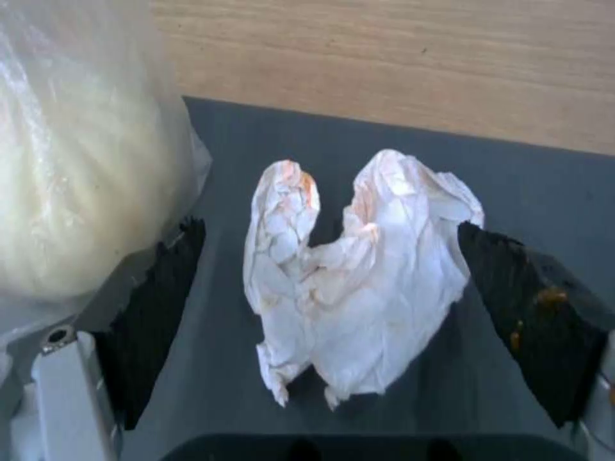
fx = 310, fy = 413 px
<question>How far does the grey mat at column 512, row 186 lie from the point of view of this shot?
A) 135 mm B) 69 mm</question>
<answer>A) 135 mm</answer>
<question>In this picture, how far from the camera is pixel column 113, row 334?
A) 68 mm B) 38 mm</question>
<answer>A) 68 mm</answer>
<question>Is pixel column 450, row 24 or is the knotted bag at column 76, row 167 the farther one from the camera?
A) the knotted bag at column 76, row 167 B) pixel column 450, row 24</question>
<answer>B) pixel column 450, row 24</answer>
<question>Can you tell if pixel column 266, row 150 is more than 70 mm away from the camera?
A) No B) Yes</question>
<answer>B) Yes</answer>
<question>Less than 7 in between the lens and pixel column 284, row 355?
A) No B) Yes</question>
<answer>B) Yes</answer>
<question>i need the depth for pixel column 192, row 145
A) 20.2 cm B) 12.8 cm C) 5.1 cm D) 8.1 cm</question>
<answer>B) 12.8 cm</answer>
